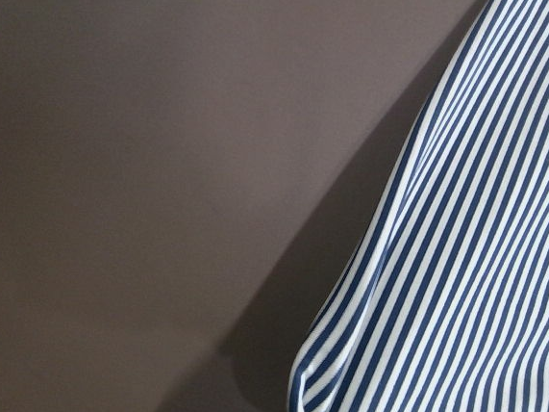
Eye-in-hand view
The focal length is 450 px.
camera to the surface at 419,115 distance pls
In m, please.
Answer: 0.233 metres
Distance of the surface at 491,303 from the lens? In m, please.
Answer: 0.221 metres
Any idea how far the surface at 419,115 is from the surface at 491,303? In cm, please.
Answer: 10.0 centimetres
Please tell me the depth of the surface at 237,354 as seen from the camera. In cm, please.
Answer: 20.8 centimetres
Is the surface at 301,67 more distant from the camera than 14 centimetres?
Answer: yes
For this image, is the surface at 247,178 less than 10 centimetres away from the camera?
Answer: no
